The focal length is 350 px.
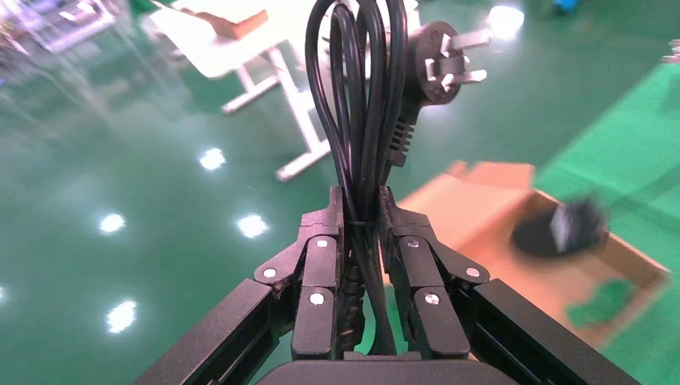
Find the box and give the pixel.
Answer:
(482, 192)

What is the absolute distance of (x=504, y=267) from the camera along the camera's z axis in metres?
0.475

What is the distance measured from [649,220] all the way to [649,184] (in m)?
0.061

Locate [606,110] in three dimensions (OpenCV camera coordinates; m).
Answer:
(0.461, -0.150, 0.599)

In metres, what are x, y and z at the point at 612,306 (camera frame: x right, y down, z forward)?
(0.325, 0.132, 0.414)

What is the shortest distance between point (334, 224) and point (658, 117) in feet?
2.170

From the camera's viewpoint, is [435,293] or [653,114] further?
[653,114]

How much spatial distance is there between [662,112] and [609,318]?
0.363 meters

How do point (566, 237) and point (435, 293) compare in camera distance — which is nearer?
point (435, 293)

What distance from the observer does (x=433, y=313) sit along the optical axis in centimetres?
9.0

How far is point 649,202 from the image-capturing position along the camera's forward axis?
47.2cm

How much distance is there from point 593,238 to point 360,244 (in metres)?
0.425

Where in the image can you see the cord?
(361, 96)

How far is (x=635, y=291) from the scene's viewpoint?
1.364 ft

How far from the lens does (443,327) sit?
85mm

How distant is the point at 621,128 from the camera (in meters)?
0.553

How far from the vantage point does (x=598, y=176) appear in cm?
51.8

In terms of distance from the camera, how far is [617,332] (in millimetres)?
396

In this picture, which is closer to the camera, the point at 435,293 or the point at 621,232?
the point at 435,293
